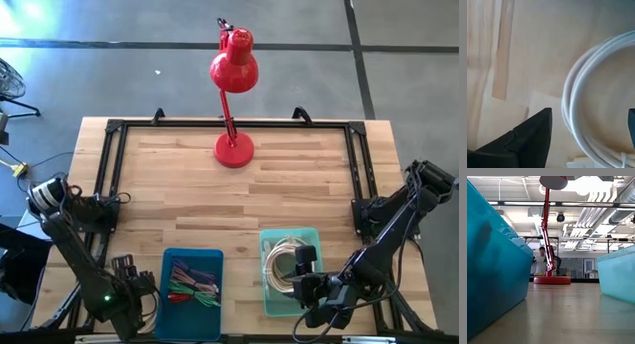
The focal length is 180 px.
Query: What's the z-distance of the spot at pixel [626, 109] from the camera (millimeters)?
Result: About 173 mm.
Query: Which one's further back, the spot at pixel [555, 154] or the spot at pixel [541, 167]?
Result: The spot at pixel [555, 154] lies farther out.
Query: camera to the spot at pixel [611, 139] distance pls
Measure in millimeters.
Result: 183 mm, roughly.
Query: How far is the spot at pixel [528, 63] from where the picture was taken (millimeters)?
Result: 189 mm from the camera.
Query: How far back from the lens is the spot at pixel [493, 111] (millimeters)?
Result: It's roughly 219 mm from the lens.
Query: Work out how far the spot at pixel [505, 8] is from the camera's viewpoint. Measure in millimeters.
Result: 177 mm.
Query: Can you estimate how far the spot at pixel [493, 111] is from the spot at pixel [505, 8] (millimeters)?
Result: Straight line: 116 mm.
